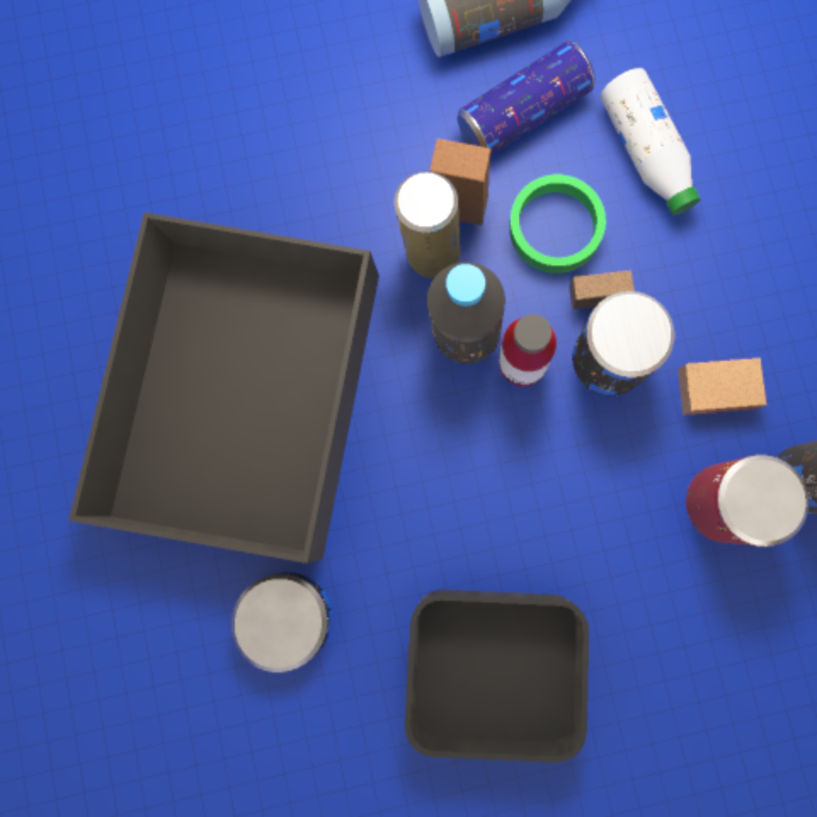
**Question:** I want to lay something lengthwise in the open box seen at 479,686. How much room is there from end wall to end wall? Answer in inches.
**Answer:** 5.7 in

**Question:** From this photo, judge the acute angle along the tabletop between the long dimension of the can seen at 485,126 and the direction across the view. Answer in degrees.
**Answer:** 34°

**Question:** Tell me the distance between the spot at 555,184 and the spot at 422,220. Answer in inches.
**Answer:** 7.3 in

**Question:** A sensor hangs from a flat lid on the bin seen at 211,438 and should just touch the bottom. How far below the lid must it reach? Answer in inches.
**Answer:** 2.7 in

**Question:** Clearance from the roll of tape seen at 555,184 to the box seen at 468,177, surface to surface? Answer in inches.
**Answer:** 1.0 in

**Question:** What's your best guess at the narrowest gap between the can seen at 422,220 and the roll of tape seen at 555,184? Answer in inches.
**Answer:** 2.0 in

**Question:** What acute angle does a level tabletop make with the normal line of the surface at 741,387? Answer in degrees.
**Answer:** 90°

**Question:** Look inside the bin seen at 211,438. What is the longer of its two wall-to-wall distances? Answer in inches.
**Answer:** 10.6 in

